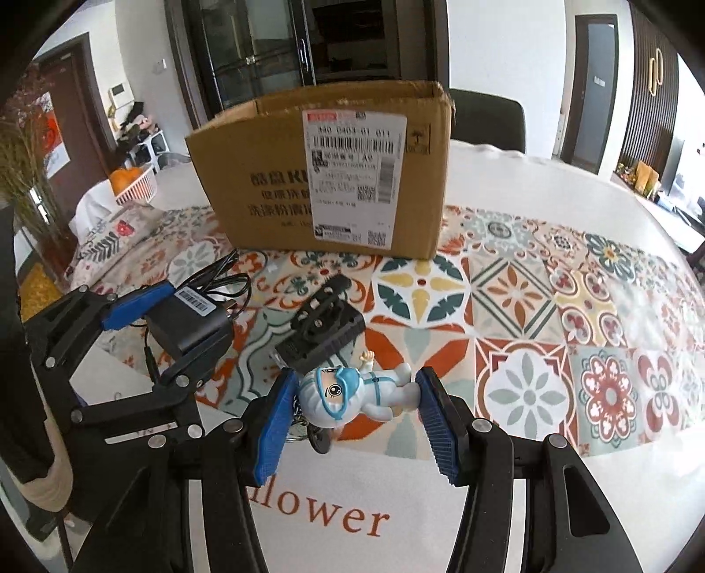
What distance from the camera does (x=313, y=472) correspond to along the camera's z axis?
151 millimetres

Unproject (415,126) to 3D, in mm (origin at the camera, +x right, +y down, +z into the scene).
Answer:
(41, -122, 156)

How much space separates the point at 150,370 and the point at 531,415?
279 millimetres

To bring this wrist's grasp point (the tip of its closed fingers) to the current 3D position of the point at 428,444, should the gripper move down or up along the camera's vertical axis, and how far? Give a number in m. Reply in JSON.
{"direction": "down", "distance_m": 0.055}

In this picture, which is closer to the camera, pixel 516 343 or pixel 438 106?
pixel 438 106

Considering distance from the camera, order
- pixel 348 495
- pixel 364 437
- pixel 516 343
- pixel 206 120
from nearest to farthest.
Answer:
pixel 348 495 < pixel 364 437 < pixel 516 343 < pixel 206 120

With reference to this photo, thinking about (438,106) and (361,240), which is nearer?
(438,106)

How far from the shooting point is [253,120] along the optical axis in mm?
167

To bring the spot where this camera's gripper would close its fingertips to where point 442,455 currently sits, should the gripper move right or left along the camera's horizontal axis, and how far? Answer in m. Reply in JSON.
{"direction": "right", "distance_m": 0.027}

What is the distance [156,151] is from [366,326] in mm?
2140

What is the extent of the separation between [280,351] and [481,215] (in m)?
0.286

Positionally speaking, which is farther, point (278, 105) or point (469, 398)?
point (278, 105)

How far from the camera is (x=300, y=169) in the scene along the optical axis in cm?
20.2

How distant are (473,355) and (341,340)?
0.102 m

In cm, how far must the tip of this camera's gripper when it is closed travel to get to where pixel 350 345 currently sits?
8.1

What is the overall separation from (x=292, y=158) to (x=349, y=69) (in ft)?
10.903

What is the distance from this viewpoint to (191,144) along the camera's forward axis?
189 millimetres

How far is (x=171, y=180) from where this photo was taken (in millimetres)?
572

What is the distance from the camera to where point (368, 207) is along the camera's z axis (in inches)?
8.75

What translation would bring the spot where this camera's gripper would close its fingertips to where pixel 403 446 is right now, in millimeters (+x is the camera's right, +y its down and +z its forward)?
(30, 56, 28)

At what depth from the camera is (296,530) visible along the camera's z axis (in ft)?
0.409

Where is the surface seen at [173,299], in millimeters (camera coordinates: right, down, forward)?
(-124, -3, 154)

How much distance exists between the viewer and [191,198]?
17.47 inches

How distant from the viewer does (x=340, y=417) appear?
4.02 inches

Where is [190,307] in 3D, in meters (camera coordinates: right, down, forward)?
(-0.107, 0.002, 0.152)

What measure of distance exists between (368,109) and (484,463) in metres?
0.201

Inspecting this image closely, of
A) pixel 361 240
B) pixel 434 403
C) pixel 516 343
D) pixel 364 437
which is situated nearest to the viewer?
pixel 434 403
